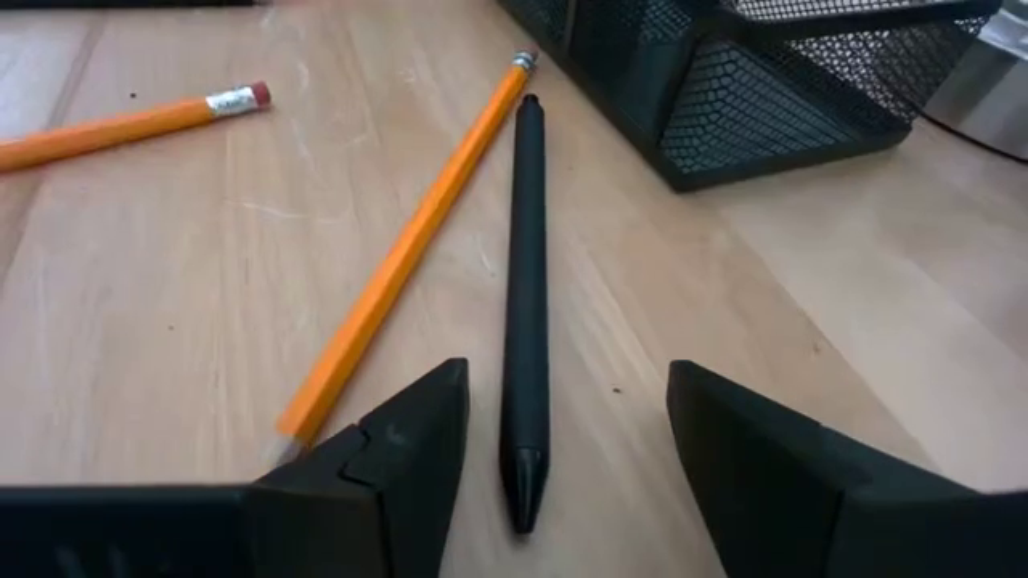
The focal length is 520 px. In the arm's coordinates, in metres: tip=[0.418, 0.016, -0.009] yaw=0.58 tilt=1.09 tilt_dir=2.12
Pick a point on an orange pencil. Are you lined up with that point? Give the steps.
Orange pencil: pixel (402, 256)
Where the gripper would land, going straight down: (562, 396)
Error right in the image ≈ -0.039 m
Error up in the image ≈ 0.035 m
Image right, in the arm's axes = (cos(yaw), sin(yaw)) = (cos(0.58), sin(0.58)) = (0.836, 0.548)
Image up, in the arm's axes = (-sin(yaw), cos(yaw)) = (-0.548, 0.836)
Move = error right × image right + error up × image up = -0.039 × (0.836, 0.548) + 0.035 × (-0.548, 0.836) = (-0.052, 0.008) m
New position = tip + move = (0.418, 0.016) + (-0.052, 0.008) = (0.366, 0.024) m
Distance to move = √((-0.052)² + 0.008²) = 0.053 m
Lined up (within 0.02 m)? 0.053 ≥ 0.02, so no
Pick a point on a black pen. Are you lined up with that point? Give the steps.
Black pen: pixel (522, 289)
Where the gripper would land, going straight down: (562, 396)
Error right in the image ≈ -0.008 m
Error up in the image ≈ 0.026 m
Image right, in the arm's axes = (cos(yaw), sin(yaw)) = (cos(0.58), sin(0.58)) = (0.836, 0.548)
Image up, in the arm's axes = (-sin(yaw), cos(yaw)) = (-0.548, 0.836)
Move = error right × image right + error up × image up = -0.008 × (0.836, 0.548) + 0.026 × (-0.548, 0.836) = (-0.021, 0.017) m
New position = tip + move = (0.418, 0.016) + (-0.021, 0.017) = (0.397, 0.033) m
Distance to move = √((-0.021)² + 0.017²) = 0.027 m
Lined up (within 0.02 m)? 0.027 ≥ 0.02, so no
